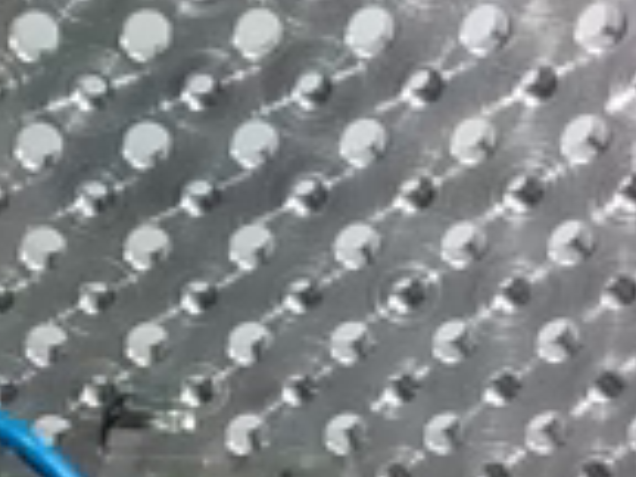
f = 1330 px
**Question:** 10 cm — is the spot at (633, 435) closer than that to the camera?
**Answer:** no

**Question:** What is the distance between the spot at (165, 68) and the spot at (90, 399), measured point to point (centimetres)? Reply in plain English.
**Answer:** Straight-line distance, the spot at (165, 68) to the spot at (90, 399): 7 cm.

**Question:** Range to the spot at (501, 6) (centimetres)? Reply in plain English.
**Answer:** From the lens, the spot at (501, 6) is about 25 cm away.

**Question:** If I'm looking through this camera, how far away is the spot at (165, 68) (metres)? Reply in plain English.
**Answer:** From the lens, the spot at (165, 68) is about 0.24 m away.

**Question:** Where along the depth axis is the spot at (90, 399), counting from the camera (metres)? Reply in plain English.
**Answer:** Measured from the camera, the spot at (90, 399) is 0.26 m away.

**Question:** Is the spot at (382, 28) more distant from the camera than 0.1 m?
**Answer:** yes

